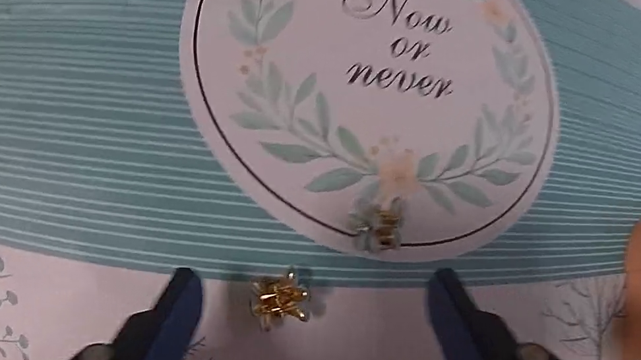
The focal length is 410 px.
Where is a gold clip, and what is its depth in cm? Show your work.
Pixel: (279, 300)
Opposite edges: (250, 304), (309, 293)
Size in the image = √((309 − 250)² + (304 − 293)²) = 60 px
Physical size ≈ 2.4 cm
Distance = focal length × physical size / size in the image = 410 × 2.4 / 60 = 16.4 cm
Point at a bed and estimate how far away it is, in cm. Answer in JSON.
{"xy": [64, 78], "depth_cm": 16.3}
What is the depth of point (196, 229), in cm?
15.9
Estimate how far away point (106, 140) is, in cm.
16.0
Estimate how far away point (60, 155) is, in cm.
15.4
